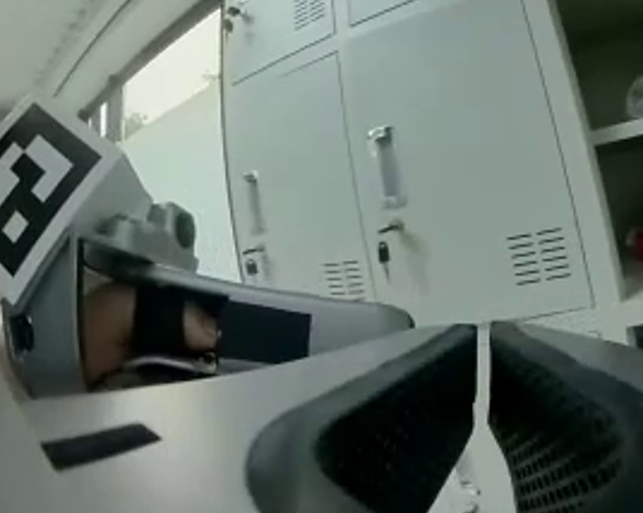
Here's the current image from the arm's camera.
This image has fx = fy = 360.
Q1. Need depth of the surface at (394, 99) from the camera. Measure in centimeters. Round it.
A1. ~46 cm

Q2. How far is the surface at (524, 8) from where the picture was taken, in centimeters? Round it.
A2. ~32 cm

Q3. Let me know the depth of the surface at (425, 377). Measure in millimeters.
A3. ~97 mm

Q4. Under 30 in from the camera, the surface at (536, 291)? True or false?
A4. true

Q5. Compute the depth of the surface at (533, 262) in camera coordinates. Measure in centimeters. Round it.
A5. ~38 cm

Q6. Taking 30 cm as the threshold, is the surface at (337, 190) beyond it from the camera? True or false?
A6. true

